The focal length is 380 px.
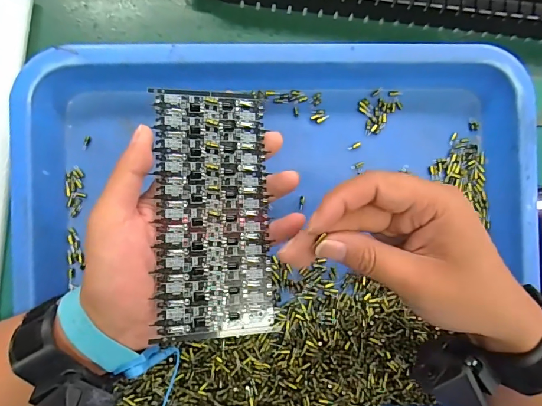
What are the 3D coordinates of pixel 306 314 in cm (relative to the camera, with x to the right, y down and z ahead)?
(3.2, 10.1, 34.5)

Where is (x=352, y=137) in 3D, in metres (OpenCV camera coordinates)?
(0.075, -0.061, 0.353)

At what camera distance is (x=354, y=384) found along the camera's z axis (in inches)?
13.43

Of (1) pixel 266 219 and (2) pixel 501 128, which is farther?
(2) pixel 501 128

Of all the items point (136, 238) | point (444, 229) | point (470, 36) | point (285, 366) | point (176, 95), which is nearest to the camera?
point (444, 229)

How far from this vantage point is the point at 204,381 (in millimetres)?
329

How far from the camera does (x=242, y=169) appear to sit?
26.7 centimetres

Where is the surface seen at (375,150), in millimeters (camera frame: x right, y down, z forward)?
(97, -49, 355)

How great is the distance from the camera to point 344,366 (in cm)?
33.9

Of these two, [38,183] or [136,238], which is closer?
[136,238]

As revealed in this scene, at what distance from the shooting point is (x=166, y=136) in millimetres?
257

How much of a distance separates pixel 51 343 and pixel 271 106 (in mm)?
250

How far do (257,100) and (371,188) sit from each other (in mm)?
113

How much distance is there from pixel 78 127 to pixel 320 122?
0.22 meters

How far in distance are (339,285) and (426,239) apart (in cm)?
14.3

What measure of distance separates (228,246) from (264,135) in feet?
0.27

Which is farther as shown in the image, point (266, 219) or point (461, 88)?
point (461, 88)

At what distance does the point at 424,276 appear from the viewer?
0.707 ft

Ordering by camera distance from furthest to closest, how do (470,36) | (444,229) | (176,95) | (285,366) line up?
(470,36) > (285,366) > (176,95) > (444,229)

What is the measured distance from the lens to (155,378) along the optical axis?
33.0cm

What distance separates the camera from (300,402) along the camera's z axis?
13.17 inches

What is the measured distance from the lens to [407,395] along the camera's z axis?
1.130 feet

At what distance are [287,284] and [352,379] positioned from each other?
0.10 meters
